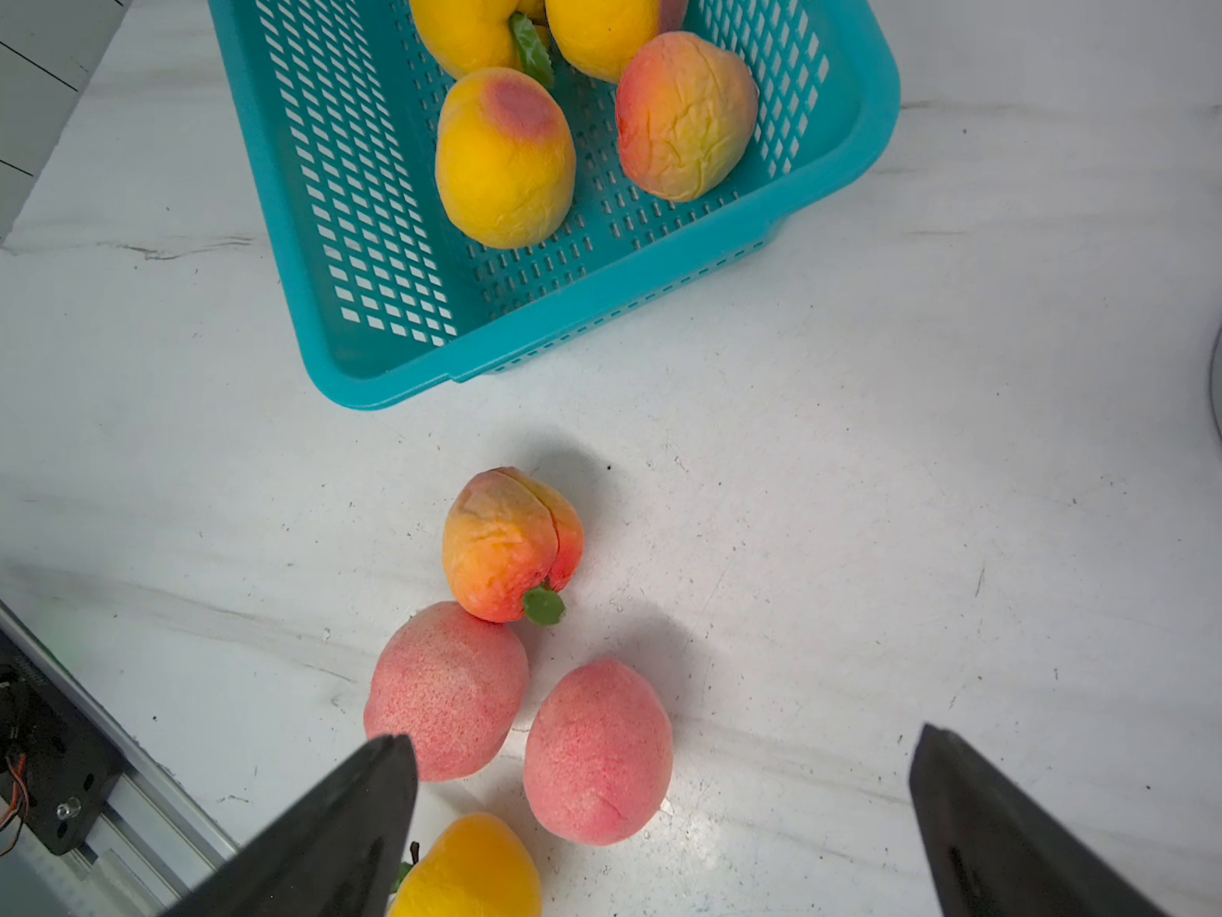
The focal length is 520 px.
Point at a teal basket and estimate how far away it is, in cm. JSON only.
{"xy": [415, 309], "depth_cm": 28.8}
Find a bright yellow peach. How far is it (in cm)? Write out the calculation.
Position in the image: (503, 164)
Endpoints: (436, 158), (575, 158)
Size in pixels = 575 - 436 = 139 px
Real size ~ 6.9 cm
Depth = focal length * real size / size in pixels = 520 * 6.9 / 139 = 25.8 cm
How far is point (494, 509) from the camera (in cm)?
25.3
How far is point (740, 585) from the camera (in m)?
0.29
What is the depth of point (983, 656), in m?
0.26
